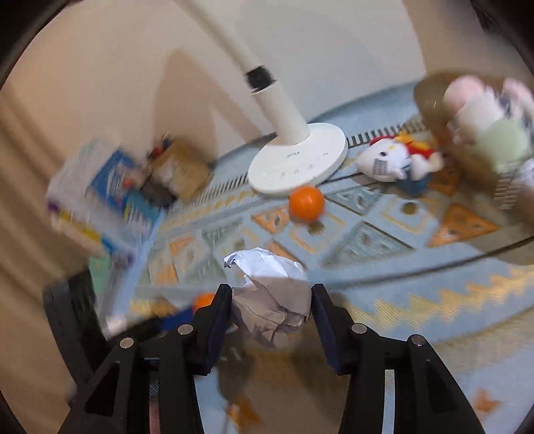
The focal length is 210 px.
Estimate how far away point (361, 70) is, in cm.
22.5
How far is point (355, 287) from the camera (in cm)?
15.7
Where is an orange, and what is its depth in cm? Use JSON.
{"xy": [306, 201], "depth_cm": 19.8}
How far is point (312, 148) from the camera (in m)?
0.26
